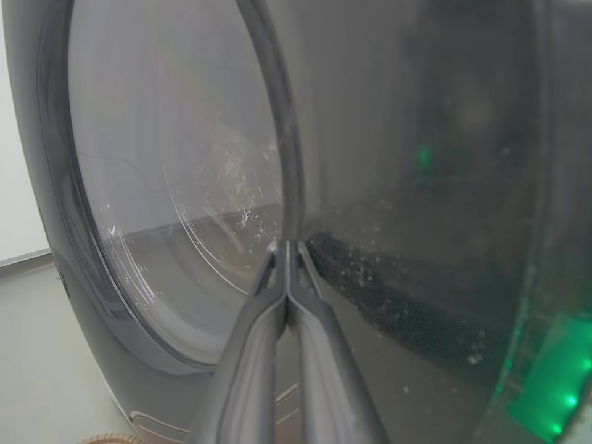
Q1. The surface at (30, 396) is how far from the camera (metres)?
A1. Somewhere near 0.500 m.

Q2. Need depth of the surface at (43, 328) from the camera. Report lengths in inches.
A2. I'd estimate 25.9 in.

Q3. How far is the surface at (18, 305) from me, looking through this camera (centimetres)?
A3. The camera is 71.9 cm from the surface at (18, 305).

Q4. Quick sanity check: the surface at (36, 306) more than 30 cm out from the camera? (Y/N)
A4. Y

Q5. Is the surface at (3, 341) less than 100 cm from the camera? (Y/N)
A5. Y

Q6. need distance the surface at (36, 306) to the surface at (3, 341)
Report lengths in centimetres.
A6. The distance is about 12.8 cm.

